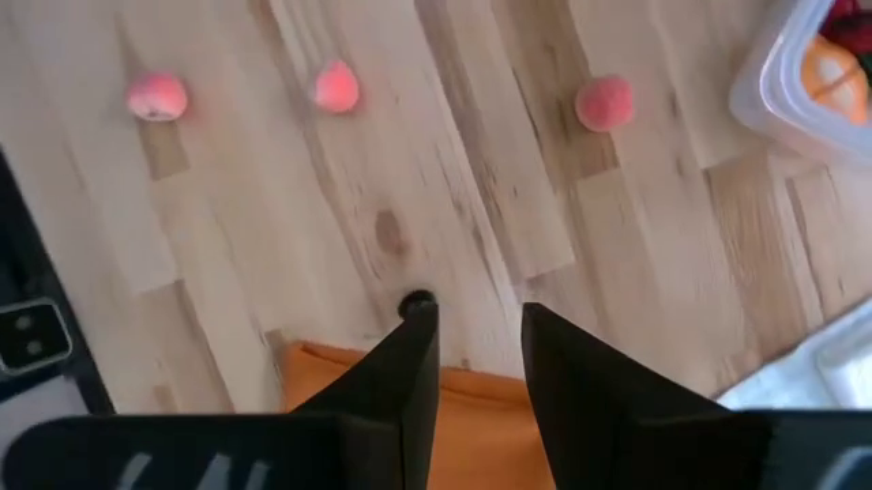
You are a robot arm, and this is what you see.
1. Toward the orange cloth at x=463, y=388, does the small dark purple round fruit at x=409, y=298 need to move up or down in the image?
Down
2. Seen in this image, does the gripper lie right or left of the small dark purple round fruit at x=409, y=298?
Right
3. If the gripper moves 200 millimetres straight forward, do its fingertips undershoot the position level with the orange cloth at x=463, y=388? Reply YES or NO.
NO
